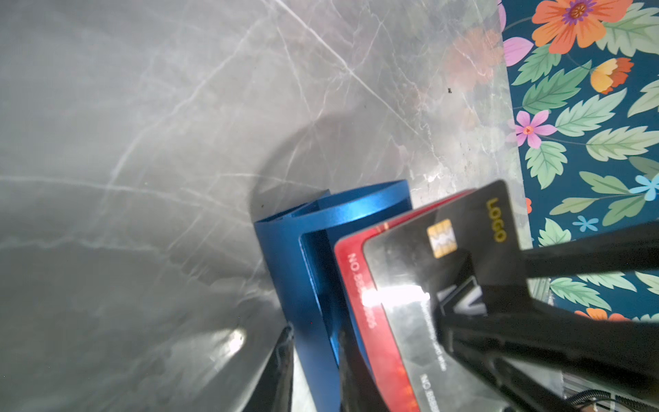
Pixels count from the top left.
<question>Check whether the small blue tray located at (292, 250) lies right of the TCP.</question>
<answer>No</answer>
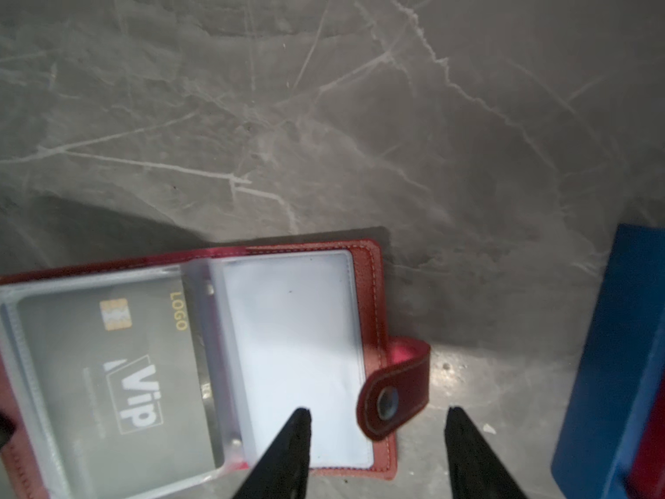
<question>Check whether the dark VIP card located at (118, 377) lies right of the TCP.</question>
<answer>No</answer>
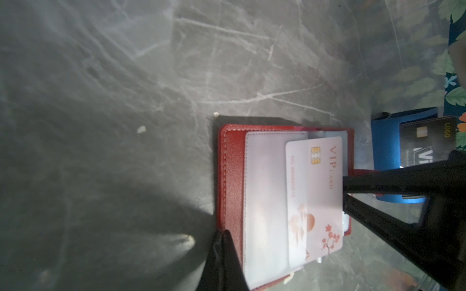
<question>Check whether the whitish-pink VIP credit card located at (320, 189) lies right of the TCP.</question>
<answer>Yes</answer>
